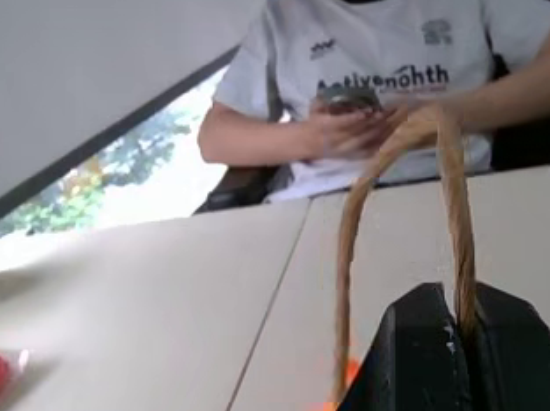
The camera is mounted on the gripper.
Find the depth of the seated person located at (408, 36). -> 1084 mm.
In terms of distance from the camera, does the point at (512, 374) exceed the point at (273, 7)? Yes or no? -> No.
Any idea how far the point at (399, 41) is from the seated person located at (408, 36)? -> Estimated: 16 mm.
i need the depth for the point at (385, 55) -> The point at (385, 55) sits about 1089 mm away.
